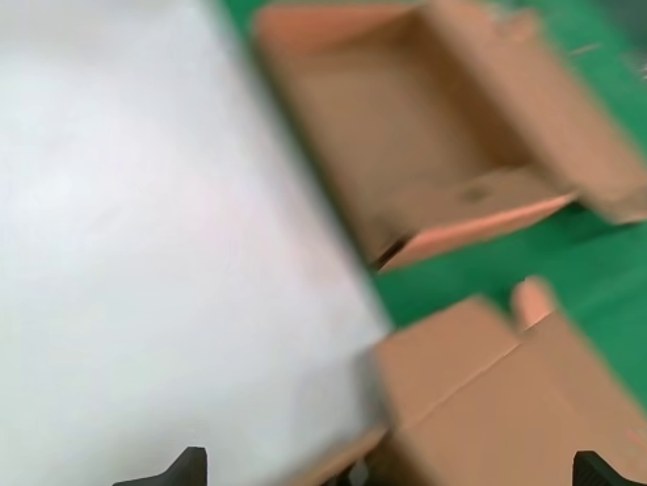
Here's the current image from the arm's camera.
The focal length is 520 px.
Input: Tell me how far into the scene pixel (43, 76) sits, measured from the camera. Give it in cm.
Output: 37.0
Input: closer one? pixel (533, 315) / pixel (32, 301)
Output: pixel (32, 301)
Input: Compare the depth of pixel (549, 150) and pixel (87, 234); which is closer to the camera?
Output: pixel (87, 234)
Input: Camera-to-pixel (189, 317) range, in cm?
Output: 30.5
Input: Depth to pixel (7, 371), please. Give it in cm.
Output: 26.0
